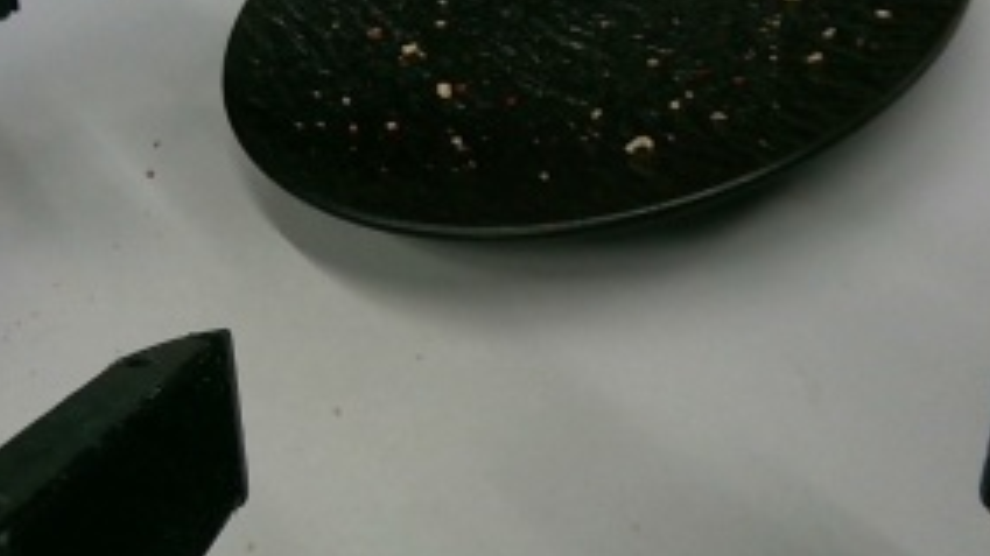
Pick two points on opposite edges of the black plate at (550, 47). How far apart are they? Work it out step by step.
Real span ≈ 19.1 cm
Opposite edges: (229, 50), (939, 50)
Span in the image = 939 - 229 = 710 px
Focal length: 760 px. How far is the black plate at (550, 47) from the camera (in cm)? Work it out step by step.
Depth = focal length × real span / span in the image = 760 × 19.1 / 710 = 20.4 cm
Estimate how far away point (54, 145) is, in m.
0.260
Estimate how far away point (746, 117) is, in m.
0.173
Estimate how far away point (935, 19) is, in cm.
17.1
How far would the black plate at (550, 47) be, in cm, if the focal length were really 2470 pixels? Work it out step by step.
Depth = focal length × real span / span in the image = 2470 × 19.1 / 710 = 66.4 cm
